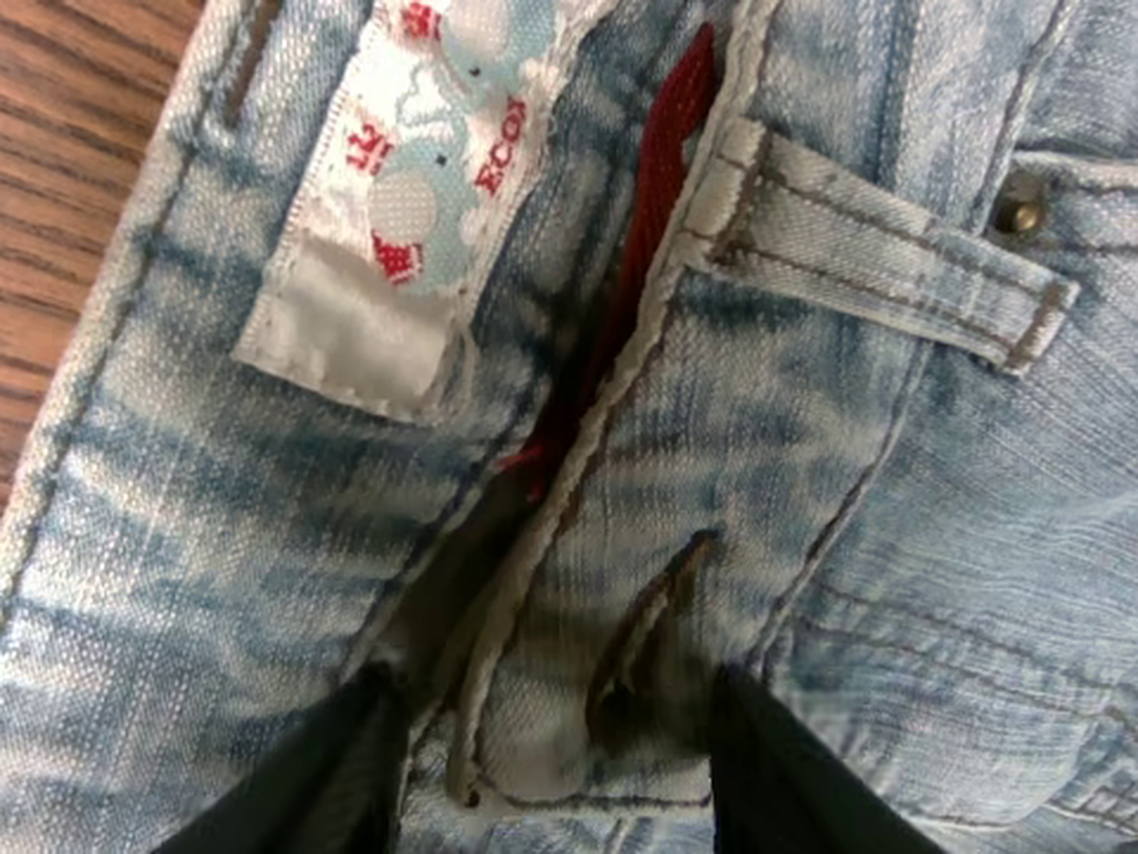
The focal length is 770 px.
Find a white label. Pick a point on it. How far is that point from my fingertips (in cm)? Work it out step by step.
Where the fingertips would meet: at (553, 701), depth ≈ 9.5 cm
White label: at (430, 145), depth ≈ 6.8 cm
Forward = object depth − fingertip depth = 6.8 − 9.5 = -2.7 cm
Right of the fingertips ≈ -1.1 cm
Down from the fingertips ≈ -5.9 cm
Total distance = √(forward² + right² + down²) = √((-2.7)² + (-1.1)² + (-5.9)²) = 6.6 cm
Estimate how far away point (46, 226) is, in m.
0.065
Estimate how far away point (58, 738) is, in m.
0.078
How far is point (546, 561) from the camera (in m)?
0.085
